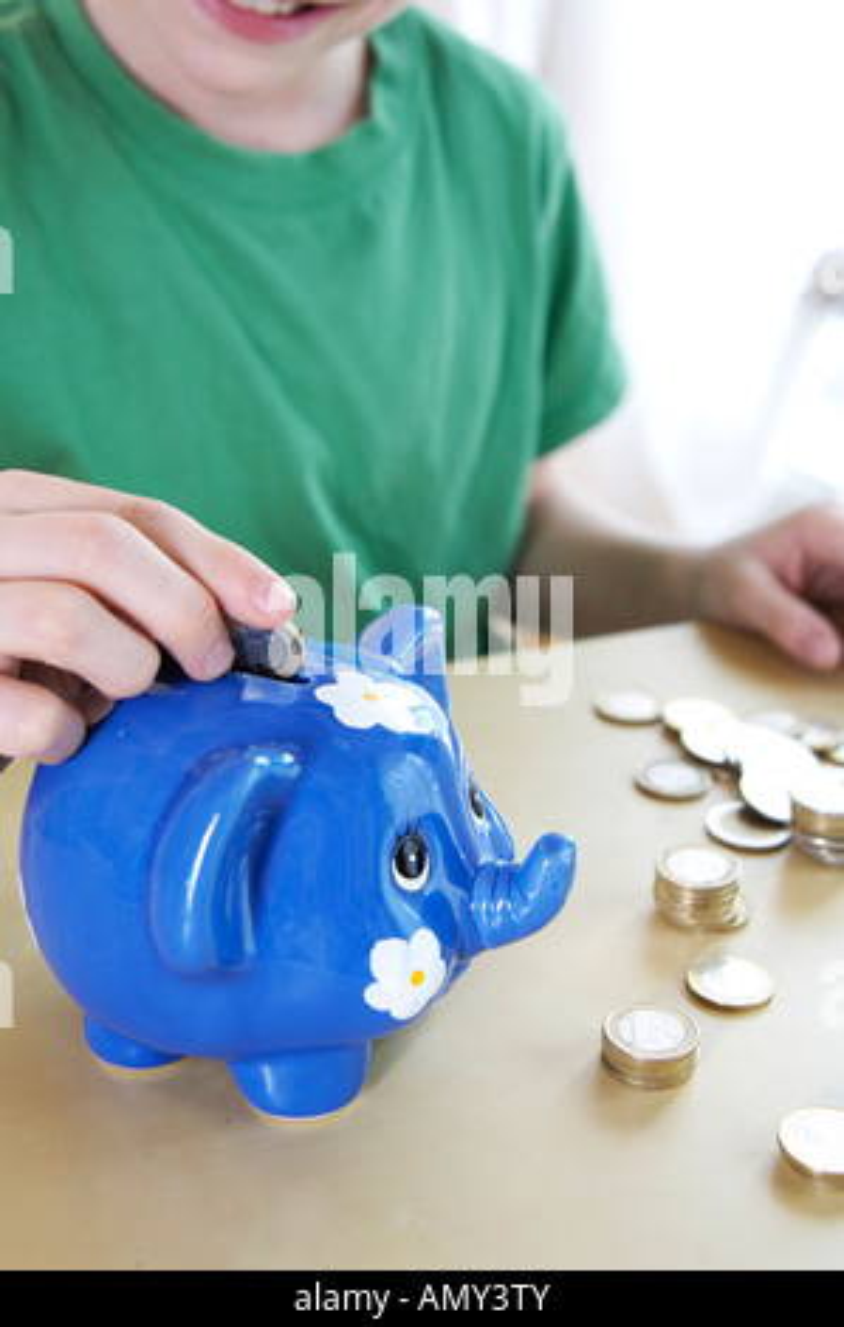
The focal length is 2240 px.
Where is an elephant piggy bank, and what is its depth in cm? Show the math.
Pixel: (275, 868)
Edges: (43, 952), (478, 789)
Apparent size = √((478 − 43)² + (952 − 789)²) = 465 px
Physical size ≈ 11.0 cm
Distance = focal length × physical size / apparent size = 2240 × 11.0 / 465 = 53.0 cm
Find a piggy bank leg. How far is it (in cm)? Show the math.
Pixel: (303, 1079)
Edges: (241, 1088), (368, 1068)
Apparent size = √((368 − 241)² + (1088 − 1068)²) = 129 px
Physical size ≈ 3.1 cm
Distance = focal length × physical size / apparent size = 2240 × 3.1 / 129 = 53.8 cm
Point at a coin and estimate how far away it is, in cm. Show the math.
Pixel: (650, 1046)
Edges: (602, 1037), (695, 1051)
Apparent size = √((695 − 602)² + (1051 − 1037)²) = 94 px
Physical size ≈ 2.4 cm
Distance = focal length × physical size / apparent size = 2240 × 2.4 / 94 = 57.2 cm
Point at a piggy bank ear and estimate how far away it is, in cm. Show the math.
Pixel: (215, 859)
Edges: (182, 972), (252, 749)
Apparent size = √((252 − 182)² + (972 − 749)²) = 234 px
Physical size ≈ 5.3 cm
Distance = focal length × physical size / apparent size = 2240 × 5.3 / 234 = 50.7 cm
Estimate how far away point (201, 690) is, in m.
0.543
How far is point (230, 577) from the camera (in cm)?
54.1
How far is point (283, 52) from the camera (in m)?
0.786
